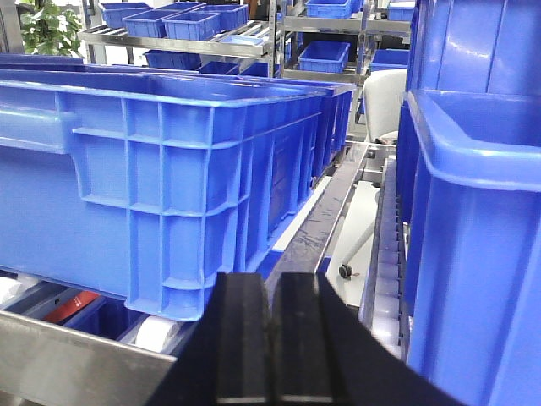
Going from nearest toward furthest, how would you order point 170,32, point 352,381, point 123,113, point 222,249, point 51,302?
point 352,381
point 123,113
point 222,249
point 51,302
point 170,32

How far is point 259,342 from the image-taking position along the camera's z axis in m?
0.084

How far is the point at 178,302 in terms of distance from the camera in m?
0.306

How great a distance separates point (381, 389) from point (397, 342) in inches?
11.43

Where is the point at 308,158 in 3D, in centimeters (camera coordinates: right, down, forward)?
(5.2, -4.2, 59.0)

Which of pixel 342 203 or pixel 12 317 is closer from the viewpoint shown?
pixel 12 317

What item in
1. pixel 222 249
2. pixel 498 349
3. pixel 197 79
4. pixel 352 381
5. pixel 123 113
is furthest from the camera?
pixel 197 79

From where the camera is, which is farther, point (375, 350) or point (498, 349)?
point (498, 349)

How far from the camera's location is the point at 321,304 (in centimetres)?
9.7

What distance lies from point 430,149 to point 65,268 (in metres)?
0.282

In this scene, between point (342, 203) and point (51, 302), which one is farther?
point (342, 203)

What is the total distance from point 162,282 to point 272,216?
0.179m

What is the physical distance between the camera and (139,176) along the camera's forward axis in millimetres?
286

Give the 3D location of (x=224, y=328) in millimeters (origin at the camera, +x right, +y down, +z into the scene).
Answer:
(-10, 29, 88)

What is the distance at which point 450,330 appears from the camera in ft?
0.704

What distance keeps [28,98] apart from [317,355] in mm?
279

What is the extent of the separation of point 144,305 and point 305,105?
12.05 inches

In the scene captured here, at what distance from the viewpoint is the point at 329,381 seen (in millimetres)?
75

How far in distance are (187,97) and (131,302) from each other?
0.463 m

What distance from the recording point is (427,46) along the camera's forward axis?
576 mm

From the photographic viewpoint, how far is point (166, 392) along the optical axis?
6.9 cm

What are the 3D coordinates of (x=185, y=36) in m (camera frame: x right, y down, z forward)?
(-0.427, -0.749, 2.083)

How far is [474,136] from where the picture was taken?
0.569 m
